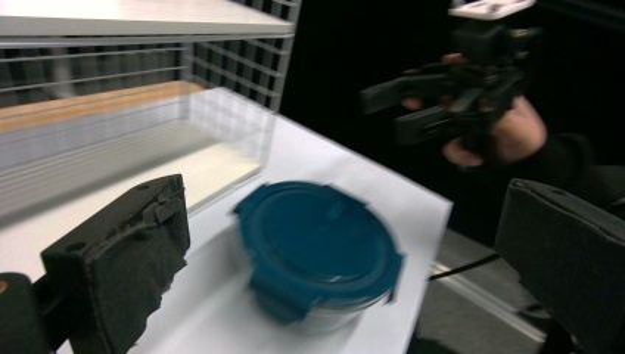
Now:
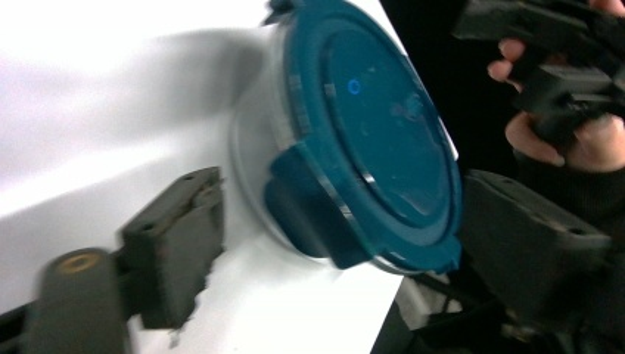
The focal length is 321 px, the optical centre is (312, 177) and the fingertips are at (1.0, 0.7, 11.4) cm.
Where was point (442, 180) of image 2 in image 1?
[373, 243]
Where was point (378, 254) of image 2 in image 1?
[316, 307]
